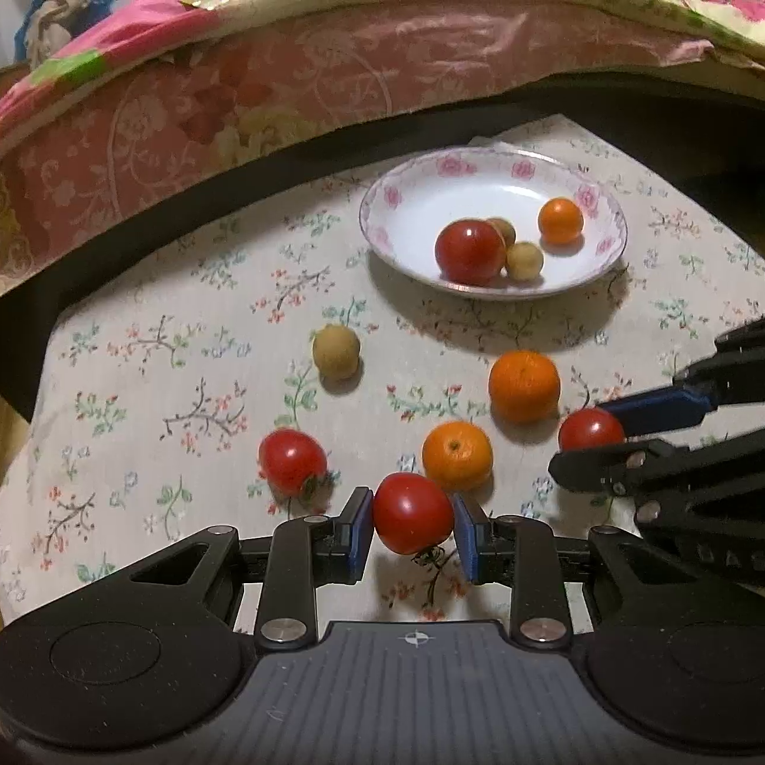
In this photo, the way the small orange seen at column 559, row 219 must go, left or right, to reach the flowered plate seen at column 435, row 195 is left.
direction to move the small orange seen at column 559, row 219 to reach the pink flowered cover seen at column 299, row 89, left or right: left
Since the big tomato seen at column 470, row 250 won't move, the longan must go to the right in the image to meet it.
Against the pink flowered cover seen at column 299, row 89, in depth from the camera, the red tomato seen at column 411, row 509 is closer.
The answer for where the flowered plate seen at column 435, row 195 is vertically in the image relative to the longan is up.
